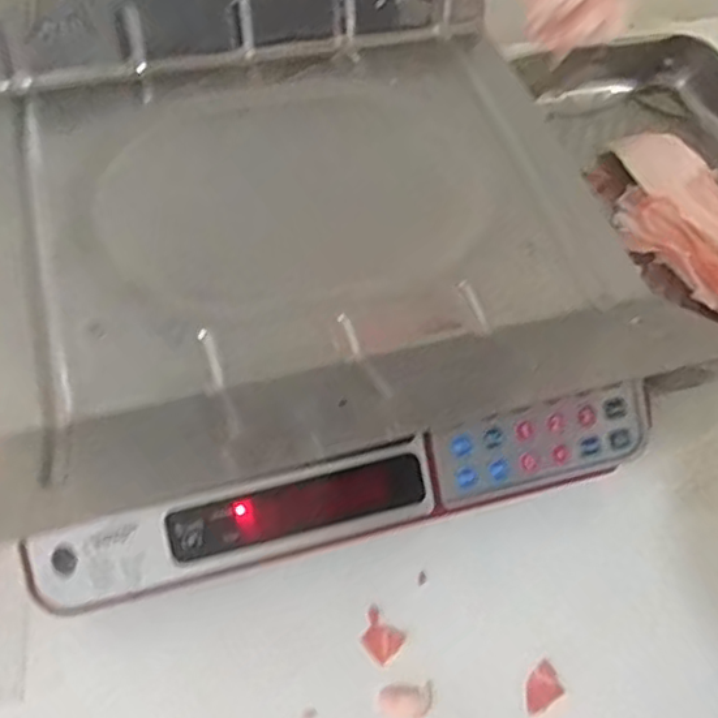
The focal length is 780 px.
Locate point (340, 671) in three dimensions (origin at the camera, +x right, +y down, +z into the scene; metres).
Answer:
(-0.010, 0.164, 0.413)

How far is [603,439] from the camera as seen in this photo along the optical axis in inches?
17.89

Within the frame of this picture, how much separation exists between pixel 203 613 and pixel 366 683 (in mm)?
93

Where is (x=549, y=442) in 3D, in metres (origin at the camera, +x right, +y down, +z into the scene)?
(0.107, 0.047, 0.447)

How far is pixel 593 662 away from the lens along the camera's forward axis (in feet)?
1.41

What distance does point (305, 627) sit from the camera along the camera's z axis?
41.8 centimetres

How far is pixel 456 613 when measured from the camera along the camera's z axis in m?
0.44

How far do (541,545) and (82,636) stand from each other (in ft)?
0.83

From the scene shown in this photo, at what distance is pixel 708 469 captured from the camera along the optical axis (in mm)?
499

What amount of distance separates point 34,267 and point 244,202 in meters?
0.12

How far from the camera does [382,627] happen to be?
42.6cm

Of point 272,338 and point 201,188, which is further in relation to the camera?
point 201,188

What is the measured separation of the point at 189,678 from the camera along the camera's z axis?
40.6cm

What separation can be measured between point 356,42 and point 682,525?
37.6cm

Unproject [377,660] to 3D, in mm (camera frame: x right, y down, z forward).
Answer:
(10, 159, 417)

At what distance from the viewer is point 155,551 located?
0.40 m

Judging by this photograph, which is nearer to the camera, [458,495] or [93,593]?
[93,593]

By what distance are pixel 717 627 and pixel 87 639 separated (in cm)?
34.4

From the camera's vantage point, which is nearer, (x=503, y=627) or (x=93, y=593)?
(x=93, y=593)

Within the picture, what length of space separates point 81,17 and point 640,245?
0.42 meters

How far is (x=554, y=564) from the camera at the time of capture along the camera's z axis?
1.468ft
